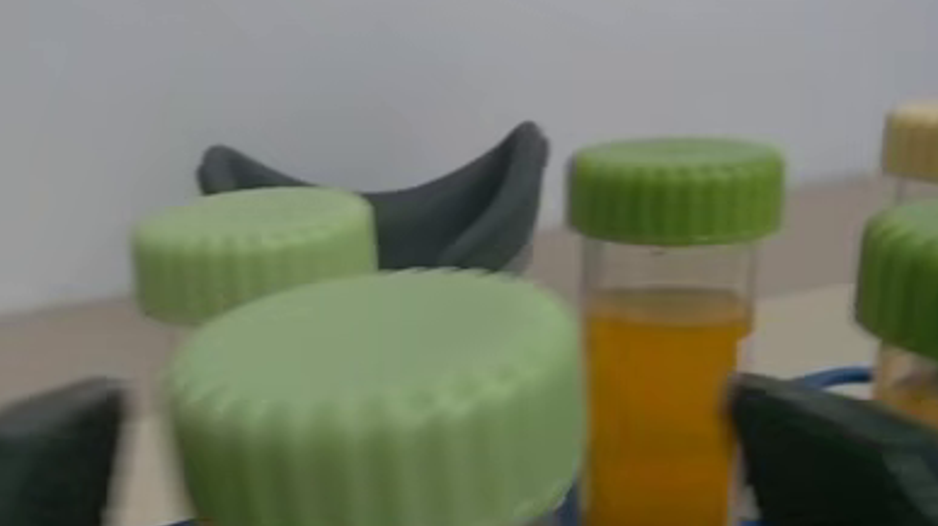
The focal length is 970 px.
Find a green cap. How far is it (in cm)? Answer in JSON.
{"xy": [374, 420], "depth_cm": 6.6}
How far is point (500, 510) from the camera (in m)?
0.07
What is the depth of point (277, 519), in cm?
6.9
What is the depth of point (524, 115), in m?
0.60
